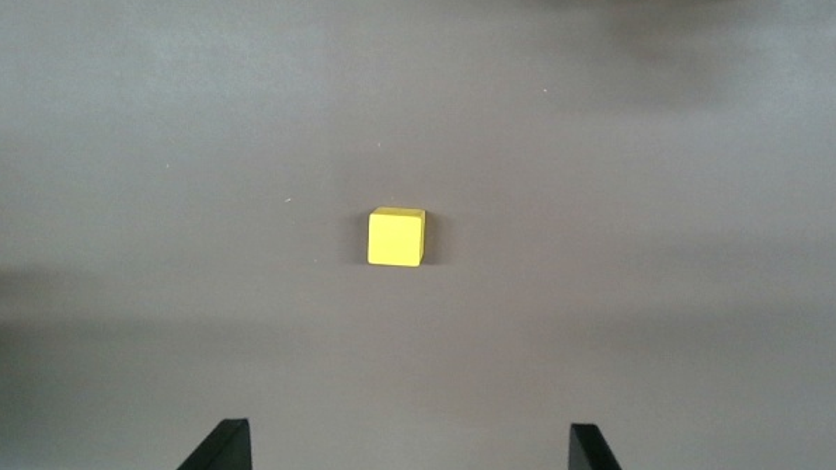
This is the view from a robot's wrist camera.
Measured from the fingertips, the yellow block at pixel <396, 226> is 36 centimetres away.
